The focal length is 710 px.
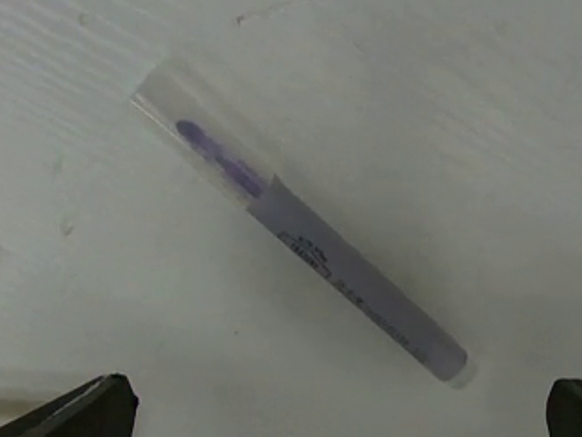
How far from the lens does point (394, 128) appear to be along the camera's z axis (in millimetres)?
179

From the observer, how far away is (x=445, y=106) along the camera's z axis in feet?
0.583

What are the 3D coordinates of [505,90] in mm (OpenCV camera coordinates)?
(54, -32, 177)

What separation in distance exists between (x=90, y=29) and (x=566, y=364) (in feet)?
0.515

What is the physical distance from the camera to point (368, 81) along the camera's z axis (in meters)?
0.175

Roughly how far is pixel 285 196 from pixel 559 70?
7.5 cm

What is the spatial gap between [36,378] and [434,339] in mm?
111

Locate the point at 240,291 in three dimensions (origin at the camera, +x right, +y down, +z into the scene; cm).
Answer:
(-1.3, 2.0, 19.0)

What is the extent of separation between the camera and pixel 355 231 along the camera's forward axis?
0.613 feet

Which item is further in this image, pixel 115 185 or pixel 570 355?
pixel 570 355

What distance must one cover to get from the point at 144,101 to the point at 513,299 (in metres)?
0.111

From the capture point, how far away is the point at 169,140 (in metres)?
0.178

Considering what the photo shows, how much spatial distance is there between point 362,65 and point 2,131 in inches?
3.45

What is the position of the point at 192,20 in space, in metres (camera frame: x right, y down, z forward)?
(-0.022, -0.045, 0.170)

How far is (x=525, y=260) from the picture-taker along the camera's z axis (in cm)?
19.1

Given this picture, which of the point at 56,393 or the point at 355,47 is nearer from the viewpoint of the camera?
the point at 355,47

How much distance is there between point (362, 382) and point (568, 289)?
0.064m

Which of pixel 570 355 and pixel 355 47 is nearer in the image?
pixel 355 47

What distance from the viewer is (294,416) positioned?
20.2 cm

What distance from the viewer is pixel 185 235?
0.607 ft

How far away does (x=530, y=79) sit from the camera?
17.6 centimetres
